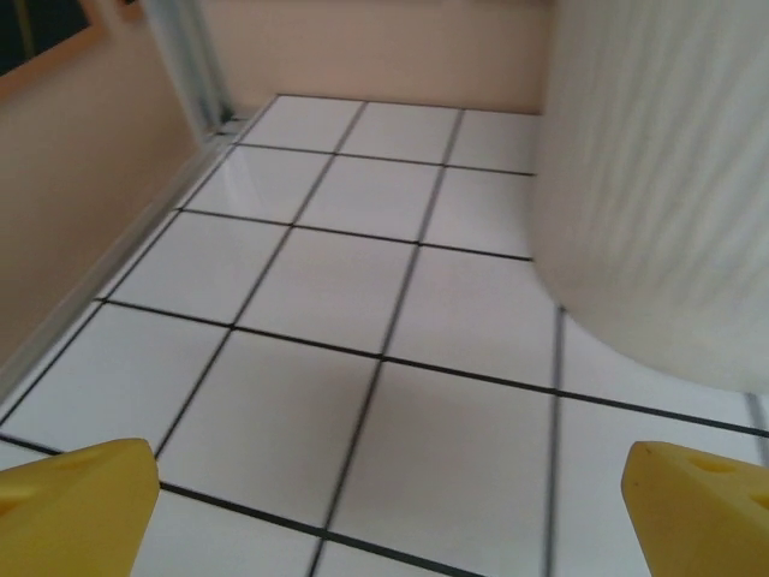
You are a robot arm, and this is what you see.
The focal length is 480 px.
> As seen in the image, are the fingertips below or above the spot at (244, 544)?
above
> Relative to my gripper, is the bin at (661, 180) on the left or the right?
right
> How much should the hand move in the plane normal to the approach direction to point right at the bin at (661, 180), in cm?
11.4 centimeters to the right / 2.6 centimeters up
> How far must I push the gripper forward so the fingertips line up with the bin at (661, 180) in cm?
12.8 centimeters
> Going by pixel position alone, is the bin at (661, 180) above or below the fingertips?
above
